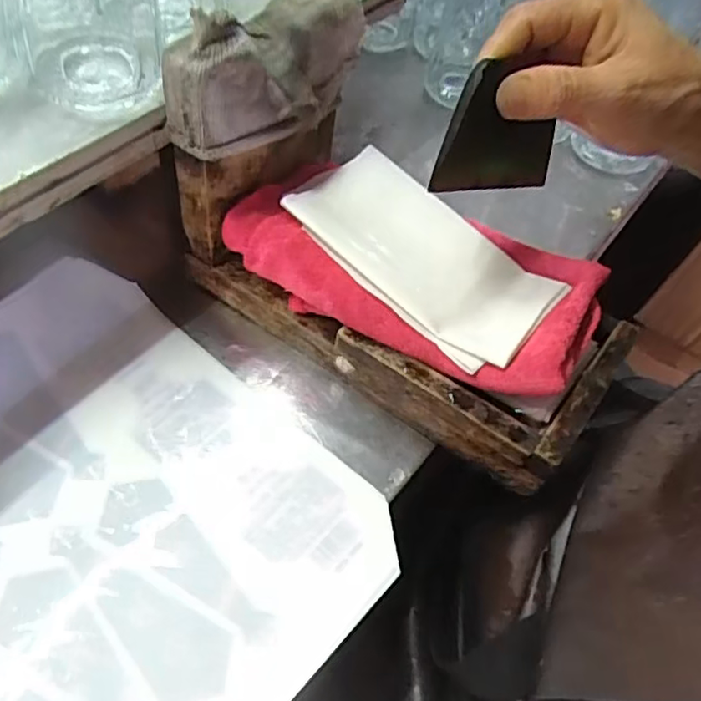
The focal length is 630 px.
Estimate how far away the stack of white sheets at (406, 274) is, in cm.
35.6
